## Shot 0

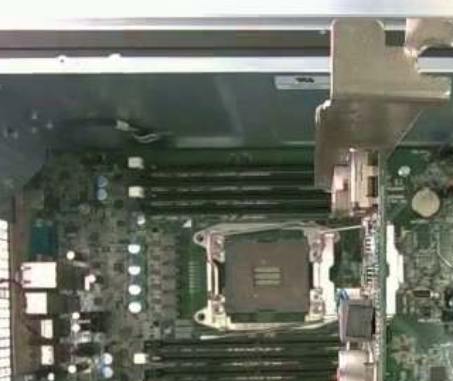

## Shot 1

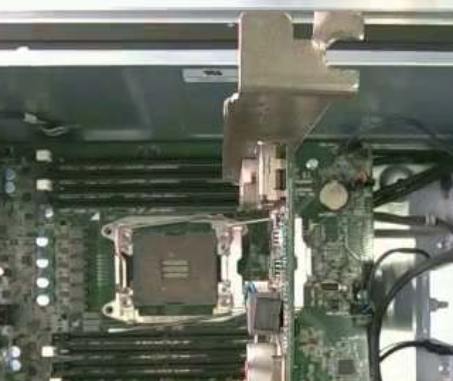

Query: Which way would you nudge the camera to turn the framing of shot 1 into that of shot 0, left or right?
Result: left
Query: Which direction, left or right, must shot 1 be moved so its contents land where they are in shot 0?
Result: right
